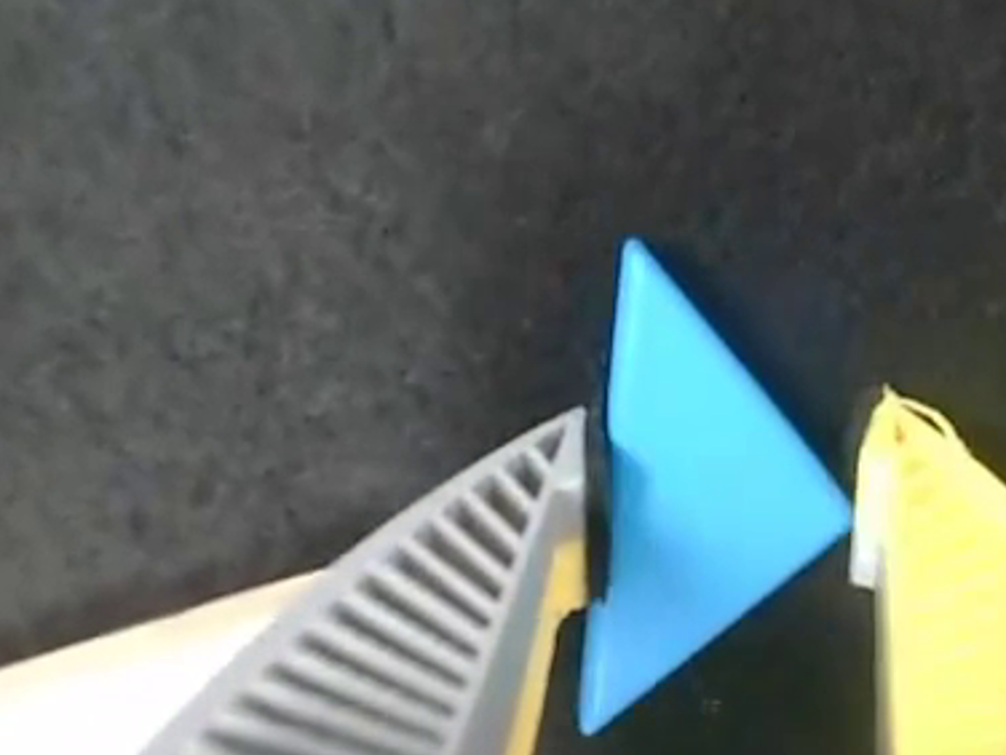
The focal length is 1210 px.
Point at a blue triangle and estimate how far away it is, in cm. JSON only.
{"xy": [726, 504], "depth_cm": 11.0}
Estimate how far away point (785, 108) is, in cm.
11.2
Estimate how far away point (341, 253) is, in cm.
11.3
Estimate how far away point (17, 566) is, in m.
0.117
